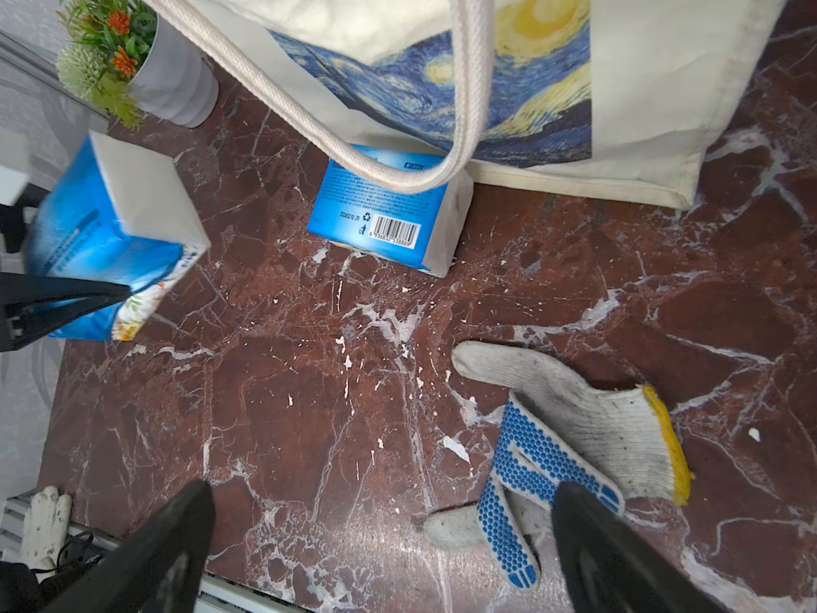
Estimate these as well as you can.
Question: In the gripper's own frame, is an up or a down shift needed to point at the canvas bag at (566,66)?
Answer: You'd move up.

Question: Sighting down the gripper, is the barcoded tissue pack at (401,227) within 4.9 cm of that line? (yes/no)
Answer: Yes.

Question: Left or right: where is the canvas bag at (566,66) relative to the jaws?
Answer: I'd say right.

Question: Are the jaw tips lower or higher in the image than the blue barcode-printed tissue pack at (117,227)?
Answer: The jaw tips are lower in the image.

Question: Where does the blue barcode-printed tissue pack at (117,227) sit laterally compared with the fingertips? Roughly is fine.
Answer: 17 cm to the left, roughly.

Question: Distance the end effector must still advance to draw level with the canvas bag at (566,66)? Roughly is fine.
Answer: Around 15 cm to go.

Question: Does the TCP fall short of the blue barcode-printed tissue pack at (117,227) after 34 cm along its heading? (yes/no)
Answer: No.

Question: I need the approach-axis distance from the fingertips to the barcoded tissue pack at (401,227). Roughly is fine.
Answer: About 24 cm along the axis.

